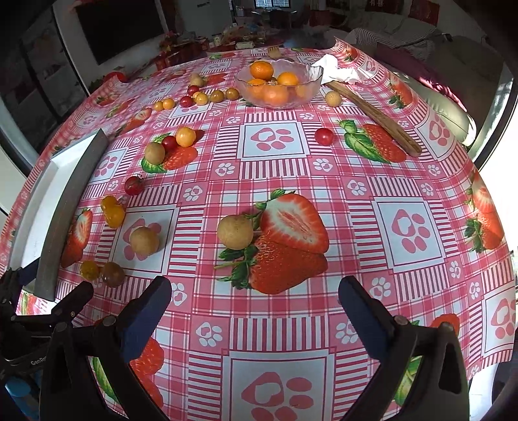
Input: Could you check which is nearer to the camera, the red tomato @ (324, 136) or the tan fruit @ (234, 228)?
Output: the tan fruit
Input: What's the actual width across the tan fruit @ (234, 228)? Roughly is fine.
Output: 26 millimeters
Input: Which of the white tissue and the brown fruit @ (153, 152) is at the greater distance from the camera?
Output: the white tissue
